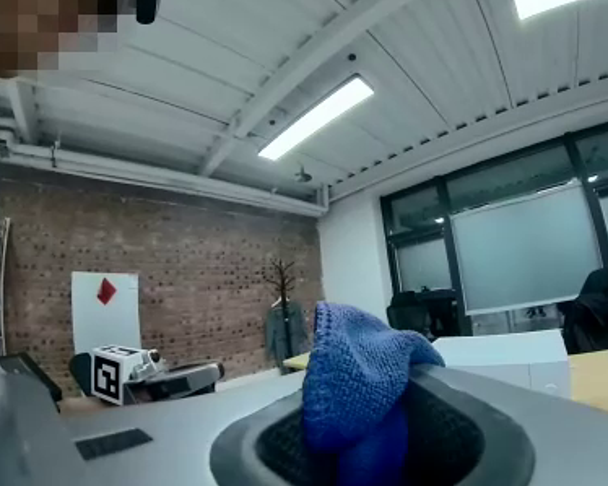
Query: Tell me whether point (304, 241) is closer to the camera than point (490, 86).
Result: No.
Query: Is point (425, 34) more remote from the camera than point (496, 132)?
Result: No.
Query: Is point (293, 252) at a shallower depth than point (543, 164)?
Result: No.
